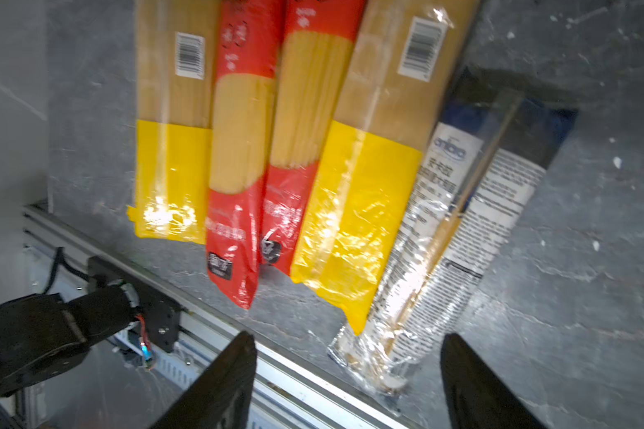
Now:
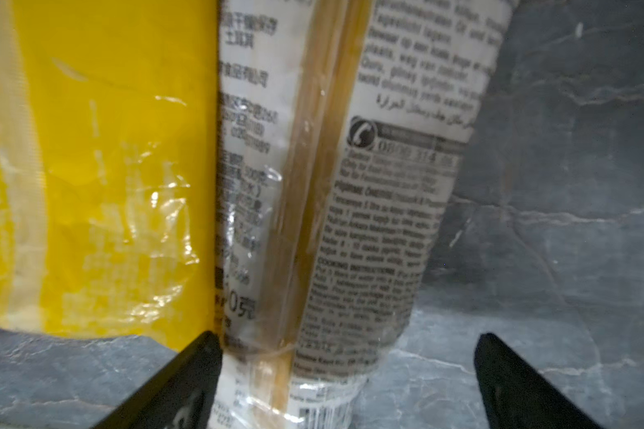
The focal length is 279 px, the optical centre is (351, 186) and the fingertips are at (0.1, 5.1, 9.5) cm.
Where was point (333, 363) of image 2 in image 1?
[413, 340]
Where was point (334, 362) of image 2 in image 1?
[414, 341]
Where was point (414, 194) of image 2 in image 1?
[457, 285]
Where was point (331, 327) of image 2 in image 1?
[416, 325]
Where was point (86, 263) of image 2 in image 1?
[338, 272]
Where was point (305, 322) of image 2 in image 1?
[407, 320]
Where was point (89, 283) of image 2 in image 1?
[338, 279]
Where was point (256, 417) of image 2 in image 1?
[374, 355]
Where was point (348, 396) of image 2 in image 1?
[414, 361]
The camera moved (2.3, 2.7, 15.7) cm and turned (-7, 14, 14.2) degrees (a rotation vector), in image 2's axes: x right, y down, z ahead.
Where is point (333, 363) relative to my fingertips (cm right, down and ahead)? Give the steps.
In image 1: (413, 340)
Lens distortion: small, but non-square pixels can throw off triangulation
Depth by eye: about 9.2 cm
Right of the camera: about -0.6 cm
Down from the camera: about 5.4 cm
From the fingertips = (right, down, depth) - fingertips = (-0.6, 5.4, 9.2) - (0.1, 5.1, 9.5) = (-0.7, 0.3, -0.3) cm
Would the fingertips close on that exact spot? yes
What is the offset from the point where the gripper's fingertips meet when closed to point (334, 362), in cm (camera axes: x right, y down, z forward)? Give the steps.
In image 1: (414, 341)
Lens distortion: small, but non-square pixels can throw off triangulation
Depth by eye: about 9.2 cm
Right of the camera: about -0.6 cm
Down from the camera: about 5.4 cm
From the fingertips = (right, down, depth) - fingertips = (-0.6, 5.4, 9.2) - (0.1, 5.1, 9.5) = (-0.7, 0.3, -0.3) cm
Would the fingertips close on that exact spot? yes
